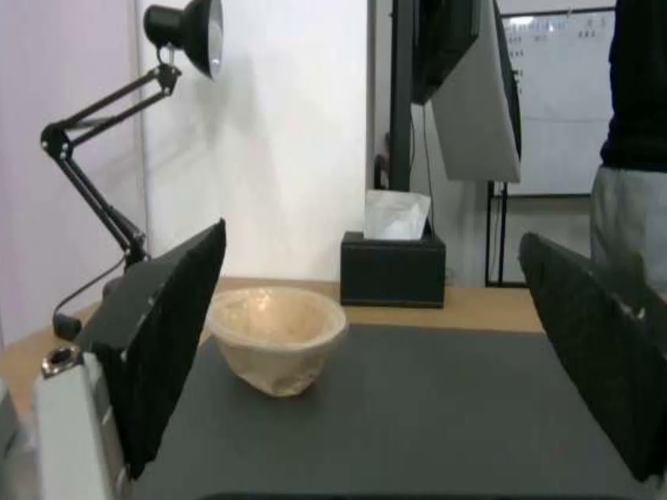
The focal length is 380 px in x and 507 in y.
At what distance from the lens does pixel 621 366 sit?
3.59 inches

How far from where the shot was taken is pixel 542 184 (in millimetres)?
2596

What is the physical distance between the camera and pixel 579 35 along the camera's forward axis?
2.42 metres

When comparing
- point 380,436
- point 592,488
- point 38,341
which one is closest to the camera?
point 592,488

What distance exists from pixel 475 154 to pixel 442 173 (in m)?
1.07

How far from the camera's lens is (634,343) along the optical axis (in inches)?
3.42

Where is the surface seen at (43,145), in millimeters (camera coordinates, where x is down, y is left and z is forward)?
(-150, 553, 734)

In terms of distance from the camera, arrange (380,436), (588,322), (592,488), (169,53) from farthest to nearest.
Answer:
(169,53)
(380,436)
(592,488)
(588,322)

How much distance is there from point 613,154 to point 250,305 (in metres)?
1.15

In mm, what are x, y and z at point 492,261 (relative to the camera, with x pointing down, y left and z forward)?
(66, -1173, 2791)

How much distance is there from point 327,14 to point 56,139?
57.0cm

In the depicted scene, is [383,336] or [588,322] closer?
[588,322]

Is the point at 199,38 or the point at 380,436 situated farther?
the point at 199,38

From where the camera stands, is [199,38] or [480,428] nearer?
[480,428]

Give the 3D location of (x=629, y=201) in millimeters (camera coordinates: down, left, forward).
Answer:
(-103, -831, 1043)

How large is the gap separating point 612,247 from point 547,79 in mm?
1718

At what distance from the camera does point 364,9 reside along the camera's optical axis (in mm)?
817

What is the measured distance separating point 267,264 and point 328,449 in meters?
0.56

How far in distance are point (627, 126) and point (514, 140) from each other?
658mm

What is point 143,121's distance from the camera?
35.95 inches

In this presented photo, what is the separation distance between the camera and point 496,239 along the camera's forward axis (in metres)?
2.77

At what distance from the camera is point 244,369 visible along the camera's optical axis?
1.479 ft

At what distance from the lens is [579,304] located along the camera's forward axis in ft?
0.34
